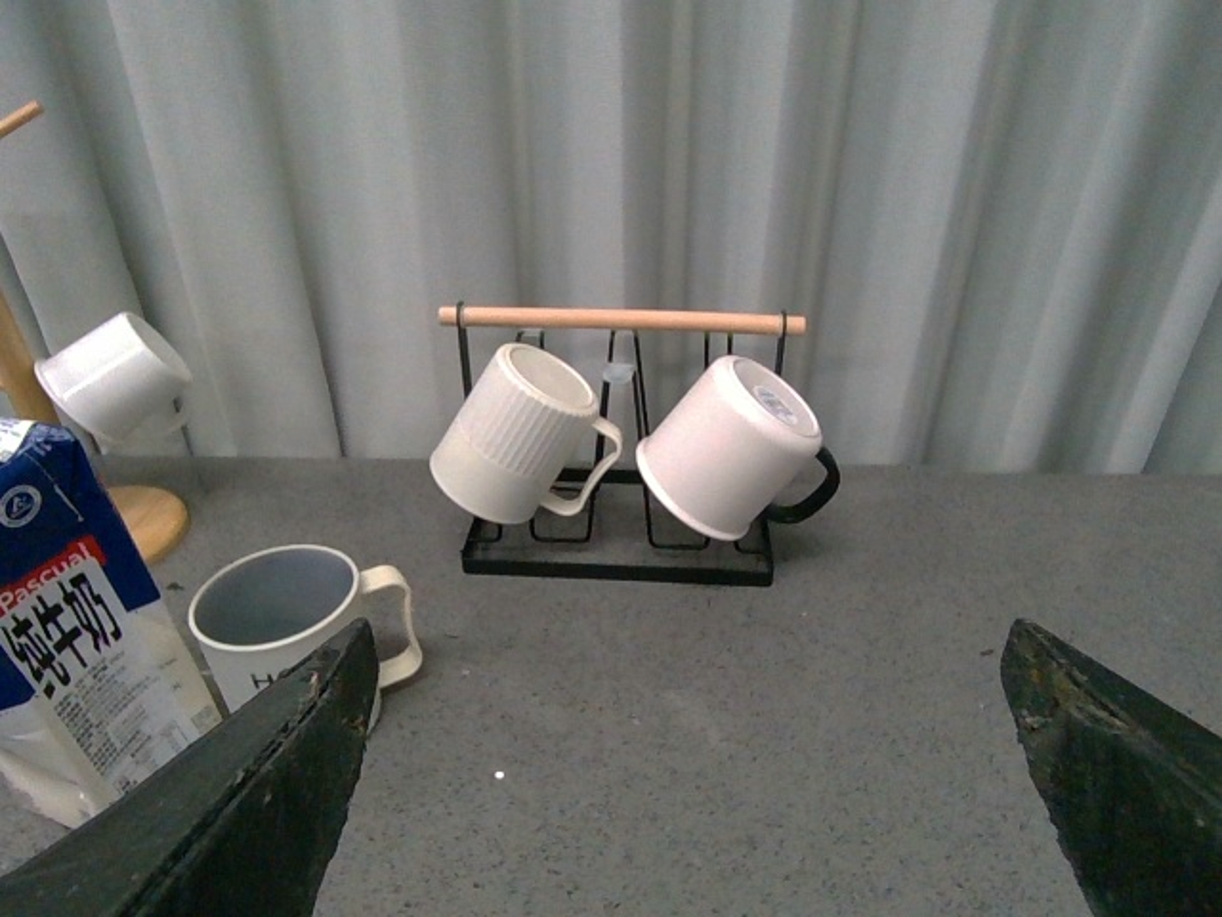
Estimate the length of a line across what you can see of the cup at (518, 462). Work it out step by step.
Real size ≈ 11.6 cm
Edge pixels: (483, 518), (577, 372)
Size in the image = √((577 − 483)² + (518 − 372)²) = 174 px
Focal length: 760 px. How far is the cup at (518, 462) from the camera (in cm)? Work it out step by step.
Distance from the camera = focal length × real size / size in the image = 760 × 11.6 / 174 = 50.7 cm
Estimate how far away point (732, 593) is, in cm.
53.9
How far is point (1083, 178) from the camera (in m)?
0.569
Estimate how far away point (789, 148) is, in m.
0.569
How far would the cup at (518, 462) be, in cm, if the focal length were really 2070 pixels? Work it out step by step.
Distance from the camera = focal length × real size / size in the image = 2070 × 11.6 / 174 = 138.0 cm
